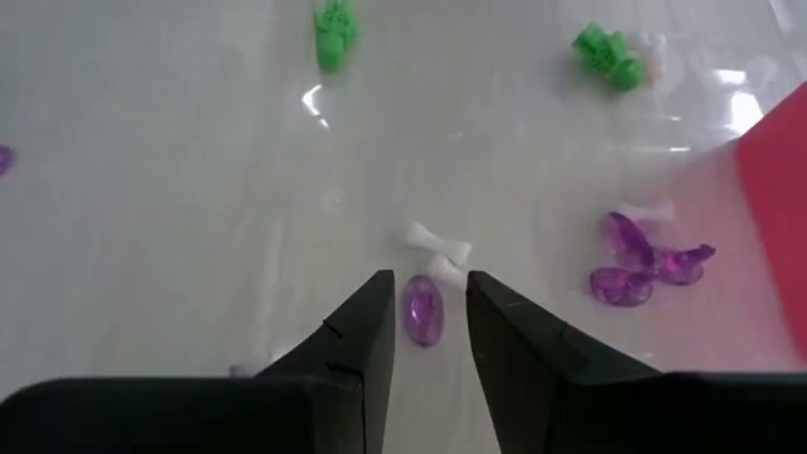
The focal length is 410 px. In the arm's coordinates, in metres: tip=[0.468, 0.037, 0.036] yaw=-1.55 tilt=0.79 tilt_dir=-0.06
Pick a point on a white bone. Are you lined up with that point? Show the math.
White bone: at (419, 238)
Spot straight below the gripper: (425, 319)
Gap right in the image: about -0.001 m
Gap up in the image: about 0.029 m
Image right, in the arm's axes = (cos(yaw), sin(yaw)) = (cos(-1.55), sin(-1.55)) = (0.021, -1.000)
Image up, in the arm's axes = (-sin(yaw), cos(yaw)) = (1.000, 0.021)
Move = gap right * image right + gap up * image up = -0.001 * (0.021, -1.000) + 0.029 * (1.000, 0.021) = (0.029, 0.002) m
New position = tip + move = (0.468, 0.037) + (0.029, 0.002) = (0.497, 0.039) m
Distance to move = sqrt(0.029^2 + 0.002^2) = 0.029 m
Lined up (within 0.02 m)? 0.029 >= 0.02, so no
